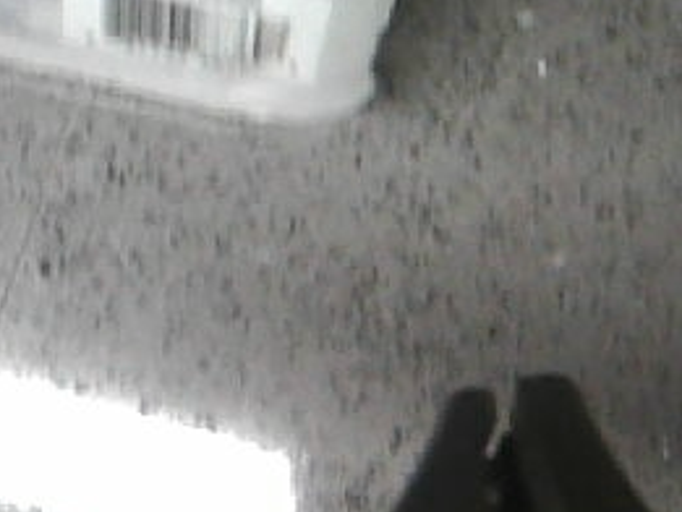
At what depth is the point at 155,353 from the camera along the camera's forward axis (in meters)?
0.286

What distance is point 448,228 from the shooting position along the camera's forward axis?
285 millimetres

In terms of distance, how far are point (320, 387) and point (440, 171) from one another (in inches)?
2.12

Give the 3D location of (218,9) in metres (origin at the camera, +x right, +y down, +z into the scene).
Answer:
(-0.021, -0.043, 0.224)

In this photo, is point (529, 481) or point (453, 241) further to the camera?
point (453, 241)

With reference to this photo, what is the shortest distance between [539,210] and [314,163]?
0.051m

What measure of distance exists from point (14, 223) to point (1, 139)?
0.71 inches

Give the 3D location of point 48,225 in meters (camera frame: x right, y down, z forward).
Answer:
(-0.062, -0.007, 0.286)

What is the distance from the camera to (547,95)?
28.5 cm

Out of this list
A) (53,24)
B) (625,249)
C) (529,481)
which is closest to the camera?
(529,481)

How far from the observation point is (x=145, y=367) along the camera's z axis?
0.286 m

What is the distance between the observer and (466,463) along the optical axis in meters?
0.098

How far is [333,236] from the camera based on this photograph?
11.24 inches

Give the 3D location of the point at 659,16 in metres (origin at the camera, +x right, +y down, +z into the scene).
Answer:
(0.072, -0.054, 0.284)

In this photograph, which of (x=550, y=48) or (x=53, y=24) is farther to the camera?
(x=550, y=48)

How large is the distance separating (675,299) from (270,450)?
9.5 centimetres

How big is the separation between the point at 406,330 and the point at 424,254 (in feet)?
0.056

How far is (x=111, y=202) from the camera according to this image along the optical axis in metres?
0.286

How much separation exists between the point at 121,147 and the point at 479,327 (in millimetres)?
87

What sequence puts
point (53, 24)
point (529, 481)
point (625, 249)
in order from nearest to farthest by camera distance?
point (529, 481), point (53, 24), point (625, 249)

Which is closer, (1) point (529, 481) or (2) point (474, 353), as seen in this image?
(1) point (529, 481)

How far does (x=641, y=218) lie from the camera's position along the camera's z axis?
285 millimetres

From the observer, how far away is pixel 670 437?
0.285 meters
